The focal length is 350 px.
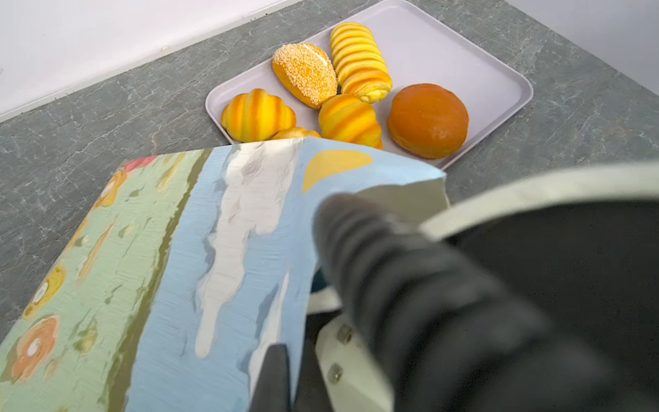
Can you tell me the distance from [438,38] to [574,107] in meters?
0.20

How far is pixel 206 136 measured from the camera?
429 mm

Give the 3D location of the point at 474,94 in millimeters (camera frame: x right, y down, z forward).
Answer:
(195, -146, 496)

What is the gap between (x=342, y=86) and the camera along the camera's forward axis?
1.449 ft

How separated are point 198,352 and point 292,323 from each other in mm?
42

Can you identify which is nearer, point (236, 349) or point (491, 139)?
point (236, 349)

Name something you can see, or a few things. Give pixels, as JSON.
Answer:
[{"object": "paper bag", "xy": [157, 290]}]

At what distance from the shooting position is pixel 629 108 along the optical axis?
1.677 feet

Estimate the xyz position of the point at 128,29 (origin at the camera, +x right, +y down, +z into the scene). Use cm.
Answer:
(-29.9, -24.6, 46.0)

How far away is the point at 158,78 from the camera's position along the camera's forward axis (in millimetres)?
465

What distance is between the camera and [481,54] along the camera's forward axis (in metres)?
0.53

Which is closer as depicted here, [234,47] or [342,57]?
[342,57]

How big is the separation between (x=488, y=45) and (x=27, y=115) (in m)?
0.68

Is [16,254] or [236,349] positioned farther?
[16,254]

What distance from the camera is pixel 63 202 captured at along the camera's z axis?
368 mm

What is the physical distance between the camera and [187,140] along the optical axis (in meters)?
0.42

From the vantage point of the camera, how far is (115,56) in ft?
1.54

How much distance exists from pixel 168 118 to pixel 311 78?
7.80 inches
